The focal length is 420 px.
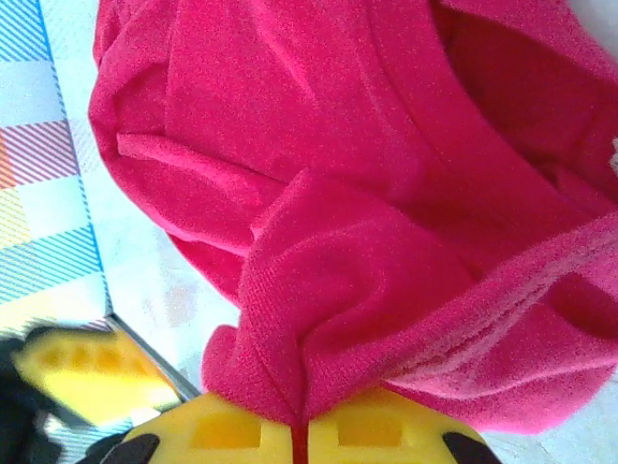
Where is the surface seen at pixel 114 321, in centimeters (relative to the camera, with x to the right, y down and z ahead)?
(-34.9, 16.1, 74.1)

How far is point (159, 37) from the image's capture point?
0.948 ft

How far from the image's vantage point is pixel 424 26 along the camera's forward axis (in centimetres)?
15.3

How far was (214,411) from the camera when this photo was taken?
70 millimetres

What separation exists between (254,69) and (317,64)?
5.5cm

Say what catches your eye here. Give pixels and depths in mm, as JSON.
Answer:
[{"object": "red cloth", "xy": [308, 292], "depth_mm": 96}]

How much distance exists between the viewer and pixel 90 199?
61.0 cm

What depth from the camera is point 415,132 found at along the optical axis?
0.163 metres

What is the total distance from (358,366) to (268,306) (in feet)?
0.075

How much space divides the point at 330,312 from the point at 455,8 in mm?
122

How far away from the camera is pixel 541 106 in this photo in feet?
0.491

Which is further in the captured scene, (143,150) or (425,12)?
(143,150)

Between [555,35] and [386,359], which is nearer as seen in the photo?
[386,359]

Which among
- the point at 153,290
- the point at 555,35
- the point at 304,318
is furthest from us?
the point at 153,290

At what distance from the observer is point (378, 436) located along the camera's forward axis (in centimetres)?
7.1

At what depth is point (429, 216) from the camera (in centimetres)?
17.4

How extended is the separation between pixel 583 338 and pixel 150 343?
1.893 feet

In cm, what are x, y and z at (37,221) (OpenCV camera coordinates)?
(-43.0, -1.6, 64.4)
